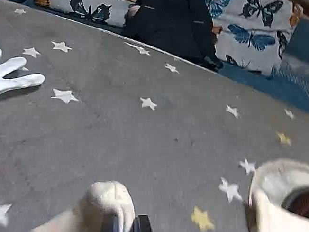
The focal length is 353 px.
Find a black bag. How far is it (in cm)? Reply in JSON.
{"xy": [170, 17], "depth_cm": 145.9}
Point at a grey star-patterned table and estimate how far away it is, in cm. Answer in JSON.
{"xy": [76, 145], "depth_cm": 30.5}
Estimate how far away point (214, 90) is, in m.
0.509
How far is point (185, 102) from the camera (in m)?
0.443
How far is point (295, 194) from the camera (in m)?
0.371
